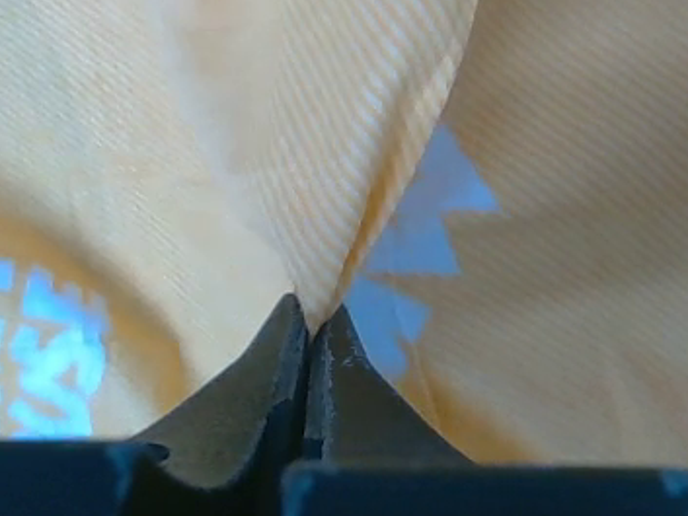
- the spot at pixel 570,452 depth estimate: 194 mm
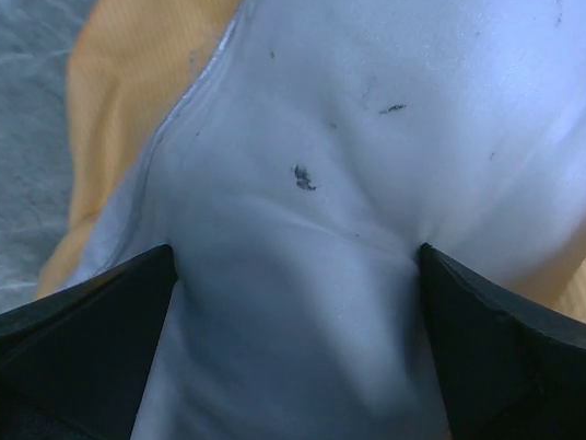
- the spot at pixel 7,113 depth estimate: 168 mm
